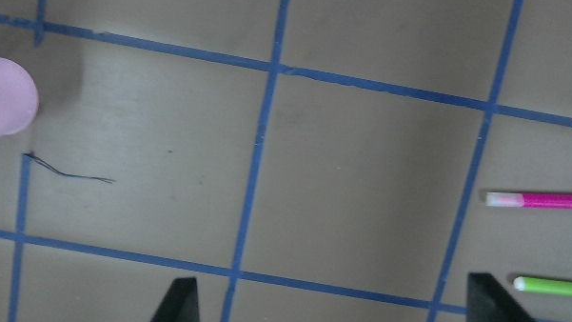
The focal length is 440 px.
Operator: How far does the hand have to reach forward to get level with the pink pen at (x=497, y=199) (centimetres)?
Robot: about 33 cm
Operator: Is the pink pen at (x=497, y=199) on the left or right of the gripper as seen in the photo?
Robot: right
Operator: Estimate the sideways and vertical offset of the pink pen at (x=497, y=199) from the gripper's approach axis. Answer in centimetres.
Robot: 21 cm to the right, then 6 cm down
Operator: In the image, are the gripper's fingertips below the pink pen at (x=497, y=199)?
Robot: yes
